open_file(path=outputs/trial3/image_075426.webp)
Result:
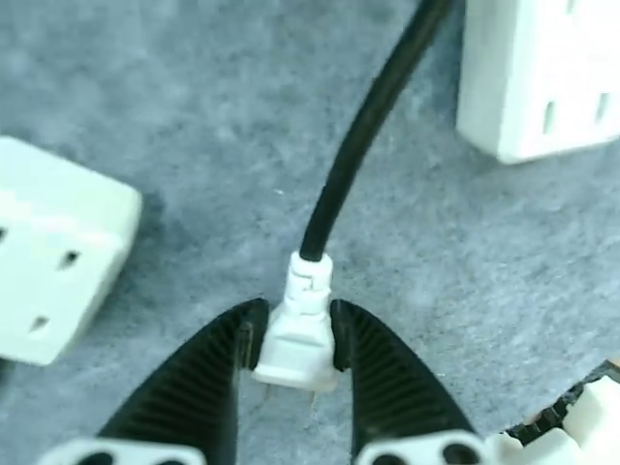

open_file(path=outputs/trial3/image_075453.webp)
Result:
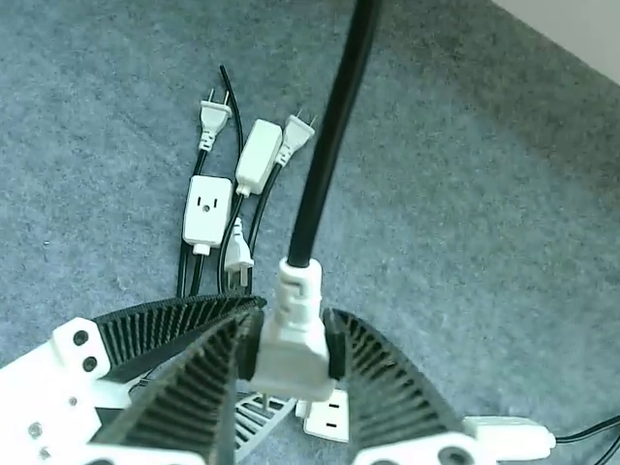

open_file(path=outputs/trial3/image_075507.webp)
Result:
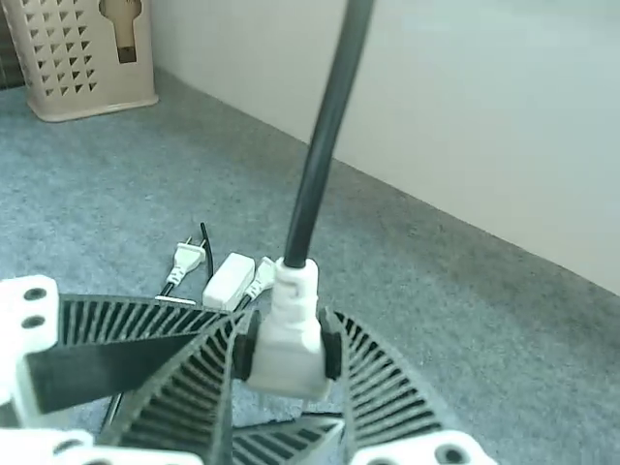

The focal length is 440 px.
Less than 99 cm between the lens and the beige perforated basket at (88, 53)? yep
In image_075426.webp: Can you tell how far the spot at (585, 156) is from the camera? Relative to the camera, the spot at (585, 156) sits at a depth of 12.1 cm.
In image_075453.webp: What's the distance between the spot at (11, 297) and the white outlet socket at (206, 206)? The Euclidean distance from the spot at (11, 297) to the white outlet socket at (206, 206) measures 15.4 cm.
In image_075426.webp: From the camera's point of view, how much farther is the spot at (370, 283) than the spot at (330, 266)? The offset in depth of the spot at (370, 283) relative to the spot at (330, 266) is 2.2 cm.
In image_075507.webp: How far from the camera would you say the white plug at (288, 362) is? The white plug at (288, 362) has a depth from the camera of 11.8 cm.
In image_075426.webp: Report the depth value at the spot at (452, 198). The depth of the spot at (452, 198) is 12.2 cm.
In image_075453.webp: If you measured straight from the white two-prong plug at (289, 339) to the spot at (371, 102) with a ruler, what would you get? The direct distance between the white two-prong plug at (289, 339) and the spot at (371, 102) works out to 29.4 cm.
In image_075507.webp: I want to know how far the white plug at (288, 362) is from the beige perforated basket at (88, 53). The beige perforated basket at (88, 53) lies at a distance from the white plug at (288, 362) of about 51.1 cm.
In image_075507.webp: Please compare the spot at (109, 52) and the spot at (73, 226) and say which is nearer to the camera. Between the spot at (109, 52) and the spot at (73, 226), the one more in the foreground is the spot at (73, 226).
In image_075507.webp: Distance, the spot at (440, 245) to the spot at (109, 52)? In the real scene, the spot at (440, 245) and the spot at (109, 52) are separated by 43.4 cm, point to point.
